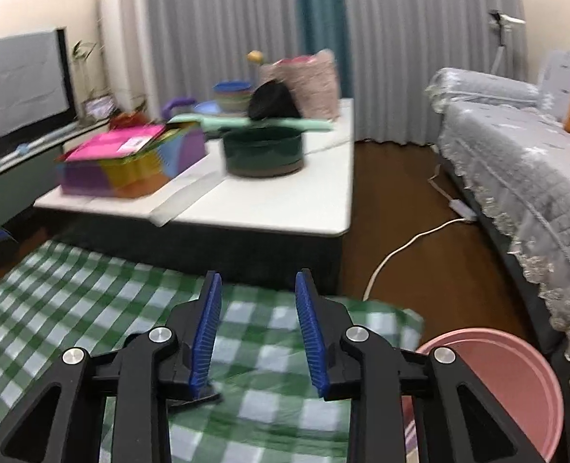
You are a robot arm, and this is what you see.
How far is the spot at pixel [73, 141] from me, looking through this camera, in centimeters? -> around 125.8 cm
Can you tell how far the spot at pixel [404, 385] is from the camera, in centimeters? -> around 6.7 cm
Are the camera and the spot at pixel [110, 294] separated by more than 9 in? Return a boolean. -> true
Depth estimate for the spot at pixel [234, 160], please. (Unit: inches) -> around 17.8 in
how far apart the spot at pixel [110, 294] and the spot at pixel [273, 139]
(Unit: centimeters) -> around 38.5 cm
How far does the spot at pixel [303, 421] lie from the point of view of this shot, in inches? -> around 9.0 in
